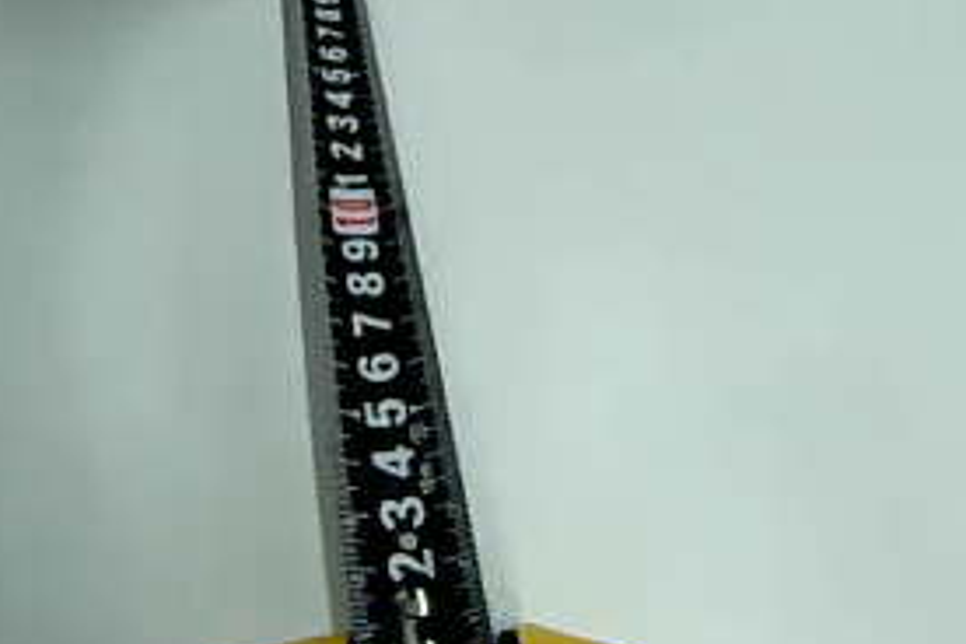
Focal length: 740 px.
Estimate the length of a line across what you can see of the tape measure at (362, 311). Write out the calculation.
True size ≈ 2.4 cm
Edges: (311, 322), (421, 300)
Size in the image = √((421 - 311)² + (322 - 300)²) = 112 px
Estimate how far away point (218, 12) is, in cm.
23.1
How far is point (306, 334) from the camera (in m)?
0.160
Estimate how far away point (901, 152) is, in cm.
18.5
